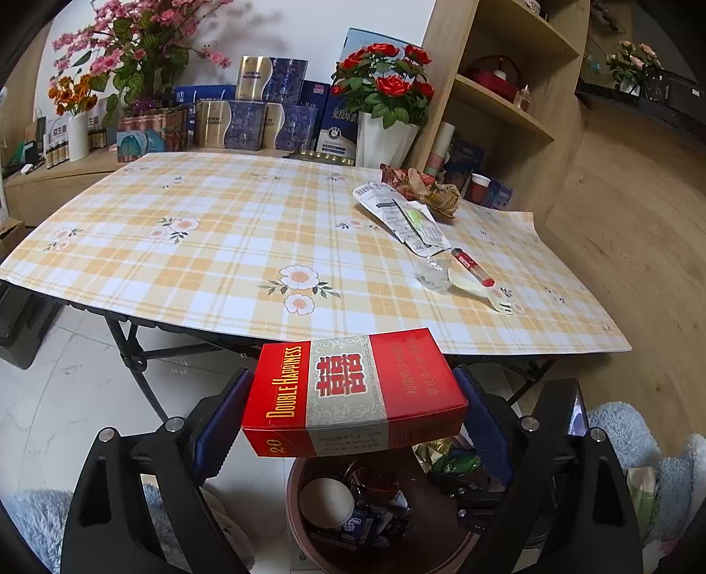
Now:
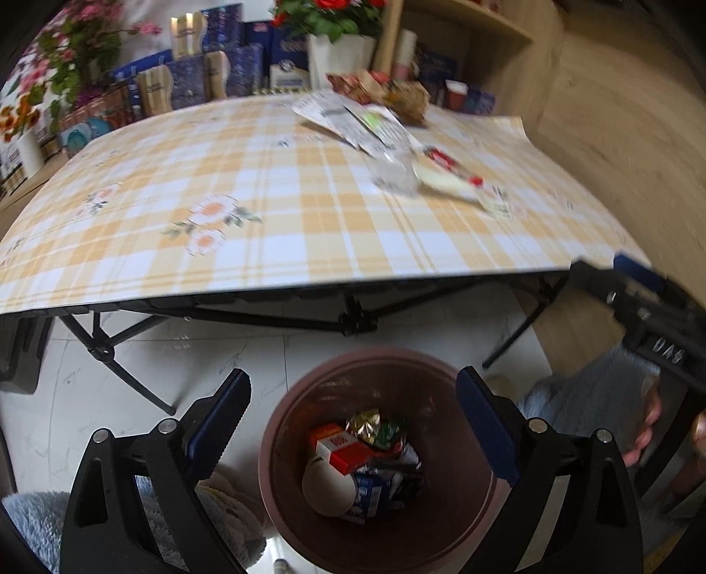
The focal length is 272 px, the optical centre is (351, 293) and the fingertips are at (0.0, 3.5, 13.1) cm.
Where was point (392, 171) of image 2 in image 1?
[432, 272]
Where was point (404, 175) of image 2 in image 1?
[440, 277]
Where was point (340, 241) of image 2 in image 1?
[397, 323]
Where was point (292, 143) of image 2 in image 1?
[352, 227]
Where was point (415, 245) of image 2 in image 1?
[444, 332]
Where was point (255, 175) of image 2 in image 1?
[328, 254]
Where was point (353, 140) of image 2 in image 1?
[401, 236]
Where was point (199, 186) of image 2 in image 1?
[282, 251]
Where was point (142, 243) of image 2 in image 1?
[240, 289]
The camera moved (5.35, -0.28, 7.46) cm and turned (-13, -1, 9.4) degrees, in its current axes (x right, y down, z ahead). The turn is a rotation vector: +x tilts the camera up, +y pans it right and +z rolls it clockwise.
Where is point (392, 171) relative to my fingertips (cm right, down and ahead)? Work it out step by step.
Match in image 1: (432, 272)
Lens distortion: small
Corrected for the turn = (432, 272) rotated by (13, 1, -9.4) degrees = (431, 193)
Shift in x = 431 - 392 = 39 px
Pixels from centre = 431 - 351 = 80 px
Depth = (focal length · move right - pixels from centre · move ahead) / shift = (272 · 5.35 - 80 · 7.46) / 39 = (1455.2 - 596.8) / 39 = 858.4 / 39 = 22.0 cm
Right of the camera ≈ 3.7 cm
Down from the camera ≈ -10.8 cm
From the fingertips = (right, down, depth) - fingertips = (3.7, -10.8, 22.0) - (0.0, 3.5, 13.1) = (3.7, -14.3, 8.9) cm
Would the fingertips close on that exact spot? no
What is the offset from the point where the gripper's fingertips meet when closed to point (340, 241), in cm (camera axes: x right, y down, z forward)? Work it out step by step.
Match in image 1: (397, 323)
Lens distortion: small
Corrected for the turn = (397, 323) rotated by (13, 1, -9.4) degrees = (401, 253)
Shift in x = 401 - 340 = 61 px
Pixels from centre = 401 - 351 = 50 px
Depth = (focal length · move right - pixels from centre · move ahead) / shift = (272 · 5.35 - 50 · 7.46) / 61 = (1455.2 - 373) / 61 = 1082.2 / 61 = 17.7 cm
Right of the camera = (x - centre x) · depth / focal length = (340 - 351) · 17.7 / 272 = -0.7 cm
Down from the camera = (y - centre y) · depth / focal length = (241 - 293) · 17.7 / 272 = -3.4 cm
From the fingertips = (right, down, depth) - fingertips = (-0.7, -3.4, 17.7) - (0.0, 3.5, 13.1) = (-0.7, -6.9, 4.6) cm
Would the fingertips close on that exact spot? no
